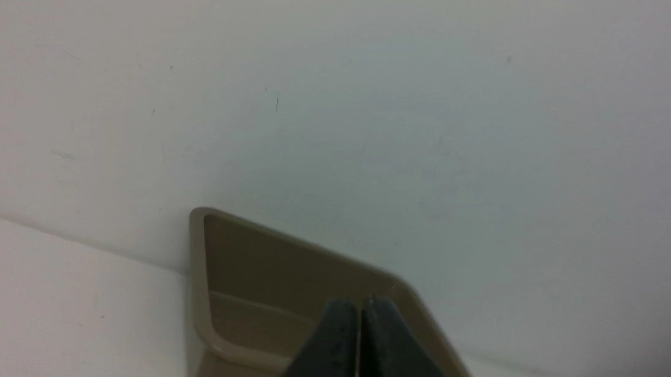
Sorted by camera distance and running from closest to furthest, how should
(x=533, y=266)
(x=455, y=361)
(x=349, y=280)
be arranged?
(x=455, y=361) → (x=349, y=280) → (x=533, y=266)

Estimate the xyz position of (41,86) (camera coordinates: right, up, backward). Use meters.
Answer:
(-0.258, 0.089, -0.494)

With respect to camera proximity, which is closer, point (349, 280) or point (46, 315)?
point (46, 315)

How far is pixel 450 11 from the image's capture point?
550 millimetres

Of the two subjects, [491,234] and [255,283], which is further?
[491,234]

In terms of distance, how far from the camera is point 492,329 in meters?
0.82

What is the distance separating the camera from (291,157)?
0.59m

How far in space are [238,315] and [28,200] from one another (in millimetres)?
236

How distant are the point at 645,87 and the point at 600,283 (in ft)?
1.05

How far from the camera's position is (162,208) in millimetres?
581

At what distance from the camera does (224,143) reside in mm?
563

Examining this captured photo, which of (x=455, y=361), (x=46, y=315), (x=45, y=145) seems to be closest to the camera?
(x=46, y=315)

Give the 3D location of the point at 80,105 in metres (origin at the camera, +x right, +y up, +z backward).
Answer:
(-0.231, 0.075, -0.510)

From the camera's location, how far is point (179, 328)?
1.752ft

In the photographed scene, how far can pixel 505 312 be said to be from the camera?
2.660 feet

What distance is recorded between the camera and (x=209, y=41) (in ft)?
1.67

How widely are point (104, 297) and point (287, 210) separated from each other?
0.675 feet

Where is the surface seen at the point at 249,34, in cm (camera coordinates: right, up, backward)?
(-7.9, 14.3, -51.5)

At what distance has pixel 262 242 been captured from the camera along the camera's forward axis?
0.61 metres

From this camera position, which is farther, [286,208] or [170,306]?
[286,208]

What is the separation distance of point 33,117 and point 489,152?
18.85 inches

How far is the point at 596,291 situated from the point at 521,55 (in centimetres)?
43.7

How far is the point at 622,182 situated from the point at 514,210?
160 mm
